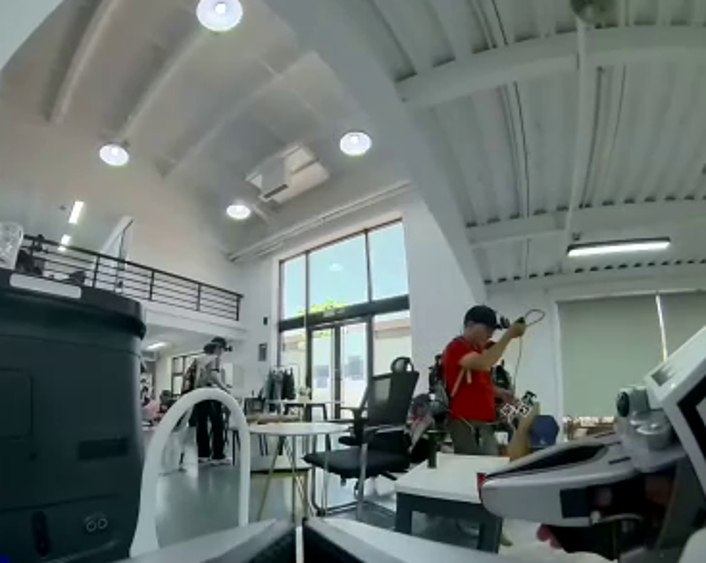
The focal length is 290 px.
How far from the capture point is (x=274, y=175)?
5317 millimetres

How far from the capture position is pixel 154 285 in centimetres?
504.7

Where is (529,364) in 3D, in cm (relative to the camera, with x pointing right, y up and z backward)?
(270.8, -108.1, -408.6)

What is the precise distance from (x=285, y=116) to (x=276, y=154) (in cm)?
77.1

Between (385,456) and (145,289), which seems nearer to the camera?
(385,456)

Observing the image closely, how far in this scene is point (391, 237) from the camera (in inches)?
228.39

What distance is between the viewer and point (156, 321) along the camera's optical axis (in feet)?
16.028

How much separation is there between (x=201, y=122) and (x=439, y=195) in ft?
13.726

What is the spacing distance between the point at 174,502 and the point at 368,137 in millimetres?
5315

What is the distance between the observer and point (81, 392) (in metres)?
0.372

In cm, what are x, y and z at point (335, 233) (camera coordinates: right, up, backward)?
(-33.6, 98.4, -611.9)

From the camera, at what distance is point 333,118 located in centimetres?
459.7

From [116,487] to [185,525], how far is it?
1.466 metres

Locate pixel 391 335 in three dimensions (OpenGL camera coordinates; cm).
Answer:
(71.6, -95.7, -531.0)

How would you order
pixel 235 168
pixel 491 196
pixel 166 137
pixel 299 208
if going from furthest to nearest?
pixel 299 208 > pixel 235 168 > pixel 166 137 > pixel 491 196

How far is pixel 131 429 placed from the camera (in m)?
0.449

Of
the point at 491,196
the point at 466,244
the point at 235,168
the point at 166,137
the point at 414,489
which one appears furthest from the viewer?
the point at 235,168

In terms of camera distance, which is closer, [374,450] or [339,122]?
[374,450]

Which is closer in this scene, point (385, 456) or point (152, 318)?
point (385, 456)

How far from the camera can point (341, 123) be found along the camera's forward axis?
4.701m

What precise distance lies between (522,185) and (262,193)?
4.262 m

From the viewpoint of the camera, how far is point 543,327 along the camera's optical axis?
4.185m

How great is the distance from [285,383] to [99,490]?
5.503m
